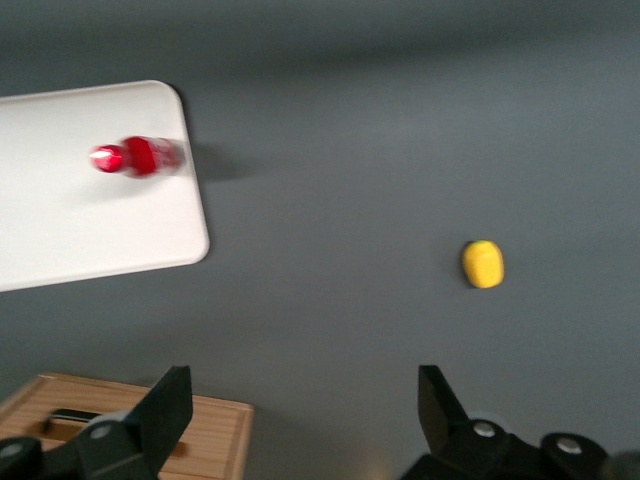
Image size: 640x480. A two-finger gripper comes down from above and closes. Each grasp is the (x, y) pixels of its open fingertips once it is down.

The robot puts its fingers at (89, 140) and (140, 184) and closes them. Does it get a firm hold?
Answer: Yes

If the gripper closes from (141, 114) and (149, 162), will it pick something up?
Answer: No

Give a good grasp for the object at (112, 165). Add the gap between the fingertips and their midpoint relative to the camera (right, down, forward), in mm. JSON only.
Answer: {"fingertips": [[123, 134], [128, 182]], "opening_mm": 50, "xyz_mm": [-213, -88, 411]}

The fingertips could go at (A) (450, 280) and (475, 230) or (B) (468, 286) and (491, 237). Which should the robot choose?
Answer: B

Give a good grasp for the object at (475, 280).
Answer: [[465, 285], [494, 238]]

